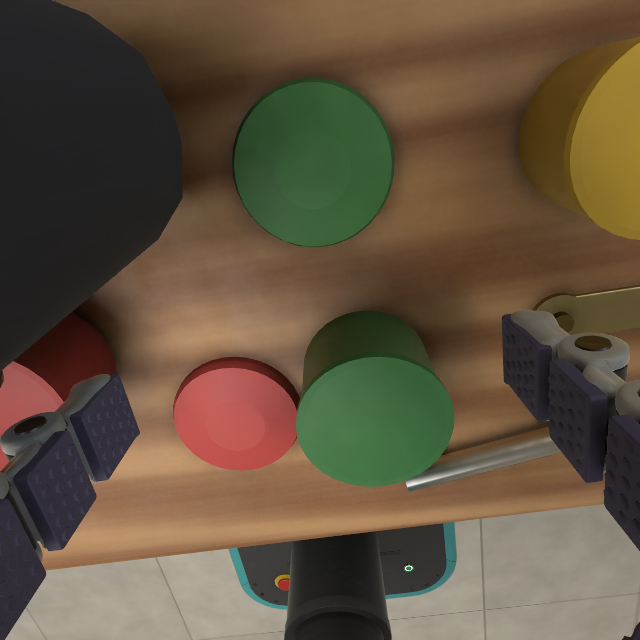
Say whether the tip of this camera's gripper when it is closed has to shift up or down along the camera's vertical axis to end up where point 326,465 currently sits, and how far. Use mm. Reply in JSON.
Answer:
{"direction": "down", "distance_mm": 43}

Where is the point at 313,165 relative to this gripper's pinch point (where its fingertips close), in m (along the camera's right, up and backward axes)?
(0.000, 0.077, -0.038)

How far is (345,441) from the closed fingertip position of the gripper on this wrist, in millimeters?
57

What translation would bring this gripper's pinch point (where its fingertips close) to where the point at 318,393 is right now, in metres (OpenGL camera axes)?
(0.002, -0.011, -0.036)

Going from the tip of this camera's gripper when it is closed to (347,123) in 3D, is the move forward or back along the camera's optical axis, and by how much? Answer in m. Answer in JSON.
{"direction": "forward", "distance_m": 0.033}

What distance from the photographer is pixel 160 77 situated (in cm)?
18.5

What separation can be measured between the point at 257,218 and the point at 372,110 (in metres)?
0.06

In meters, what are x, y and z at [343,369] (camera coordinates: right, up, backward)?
(0.009, -0.019, -0.180)

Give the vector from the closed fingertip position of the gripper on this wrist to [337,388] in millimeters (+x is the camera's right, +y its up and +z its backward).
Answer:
(9, -9, -35)

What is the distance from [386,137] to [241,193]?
0.06 metres

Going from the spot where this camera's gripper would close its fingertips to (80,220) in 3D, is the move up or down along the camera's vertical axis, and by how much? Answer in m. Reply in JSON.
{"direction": "up", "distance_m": 0.037}

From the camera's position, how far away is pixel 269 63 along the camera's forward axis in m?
0.18

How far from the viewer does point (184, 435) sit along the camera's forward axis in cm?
24.4

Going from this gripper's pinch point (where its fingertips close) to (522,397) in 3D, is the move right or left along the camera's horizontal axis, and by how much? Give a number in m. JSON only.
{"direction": "right", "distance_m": 0.060}

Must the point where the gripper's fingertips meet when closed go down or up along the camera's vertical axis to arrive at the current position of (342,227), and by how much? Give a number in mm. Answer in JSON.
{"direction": "up", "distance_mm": 56}

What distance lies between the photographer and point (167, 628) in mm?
1470

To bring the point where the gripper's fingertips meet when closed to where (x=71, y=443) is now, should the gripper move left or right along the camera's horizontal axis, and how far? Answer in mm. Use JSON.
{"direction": "left", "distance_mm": 60}

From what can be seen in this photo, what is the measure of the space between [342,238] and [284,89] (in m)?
0.06

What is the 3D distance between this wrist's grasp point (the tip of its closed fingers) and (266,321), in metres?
0.08

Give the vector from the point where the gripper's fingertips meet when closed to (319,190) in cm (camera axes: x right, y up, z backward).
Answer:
(0.2, 6.9, -4.2)
